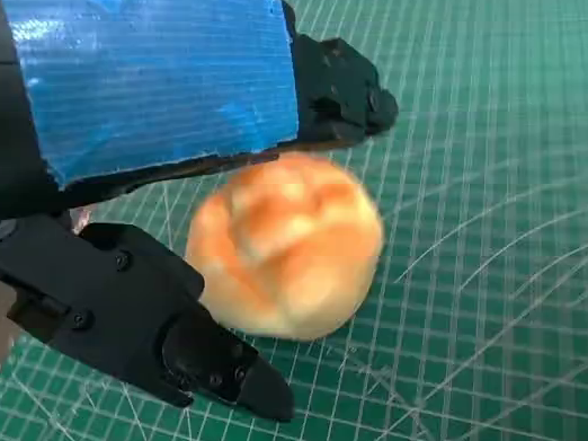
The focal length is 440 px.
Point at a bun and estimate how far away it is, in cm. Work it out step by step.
Location: (284, 241)
Endpoints: (191, 225), (376, 264)
Size in pixels = sqrt((376 - 191)**2 + (264 - 225)**2) = 189 px
Actual size ~ 6.9 cm
Depth = focal length * actual size / size in pixels = 440 * 6.9 / 189 = 16.1 cm
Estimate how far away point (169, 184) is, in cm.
23.9
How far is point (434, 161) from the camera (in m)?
0.208
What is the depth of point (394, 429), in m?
0.150
